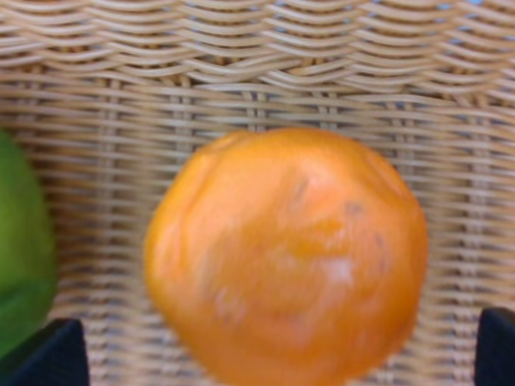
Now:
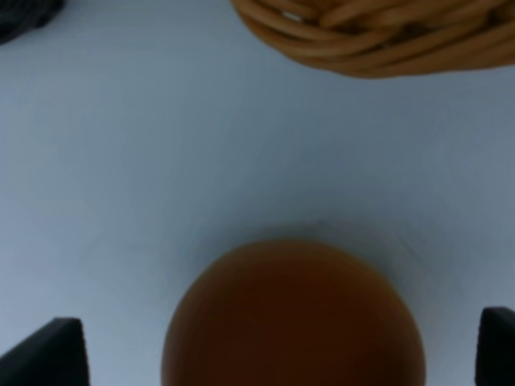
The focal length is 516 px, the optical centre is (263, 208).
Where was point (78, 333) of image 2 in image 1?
on the gripper
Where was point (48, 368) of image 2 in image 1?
on the gripper
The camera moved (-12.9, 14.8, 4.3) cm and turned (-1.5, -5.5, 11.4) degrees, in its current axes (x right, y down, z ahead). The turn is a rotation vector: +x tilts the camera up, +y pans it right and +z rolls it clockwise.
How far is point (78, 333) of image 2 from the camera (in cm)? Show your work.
Same point in image 1: it moves with the camera, so can't triangulate
Depth ~ 11.6 cm
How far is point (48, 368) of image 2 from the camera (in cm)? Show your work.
Same point in image 1: it moves with the camera, so can't triangulate
Depth ~ 10.2 cm
